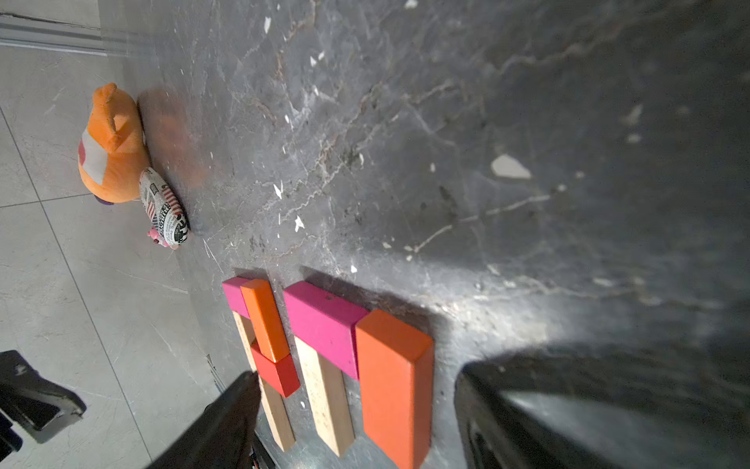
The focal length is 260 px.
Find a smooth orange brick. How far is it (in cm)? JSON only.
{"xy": [394, 349], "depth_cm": 10.0}
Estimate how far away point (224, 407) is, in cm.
7.4
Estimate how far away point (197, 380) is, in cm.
72.0
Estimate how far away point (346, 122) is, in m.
0.106
